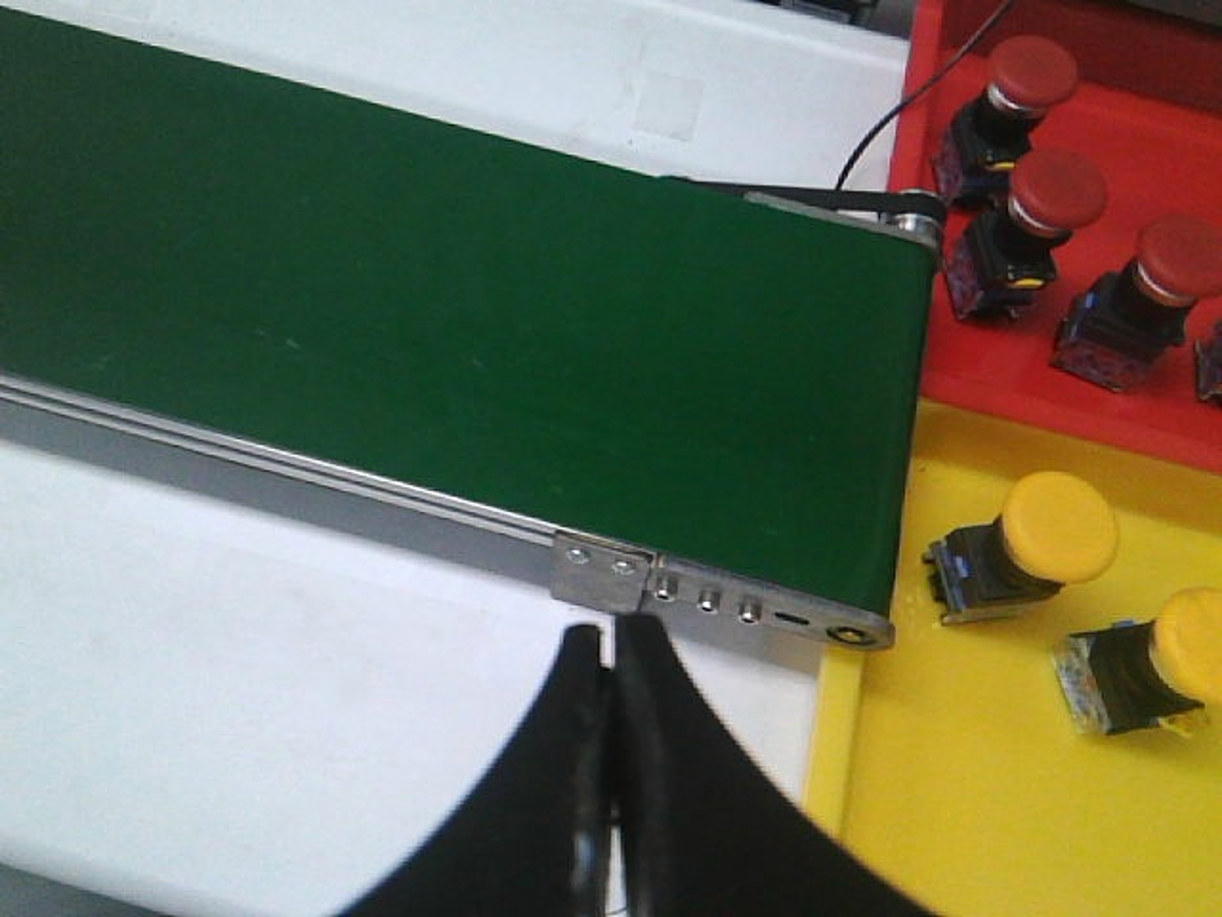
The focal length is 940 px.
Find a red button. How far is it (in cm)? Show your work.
Position in the image: (1033, 71)
Opposite edges: (1004, 42), (1062, 100)
Apparent size = sqrt((1062 - 1004)**2 + (100 - 42)**2) = 82 px
Actual size ~ 3.5 cm
Depth = focal length * actual size / apparent size = 940 * 3.5 / 82 = 40.1 cm
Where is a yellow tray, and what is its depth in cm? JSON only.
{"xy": [957, 778], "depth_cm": 34.5}
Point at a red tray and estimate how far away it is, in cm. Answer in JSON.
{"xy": [1142, 113], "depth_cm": 49.6}
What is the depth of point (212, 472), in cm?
37.3
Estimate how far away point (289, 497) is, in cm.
37.2
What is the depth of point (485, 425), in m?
0.316
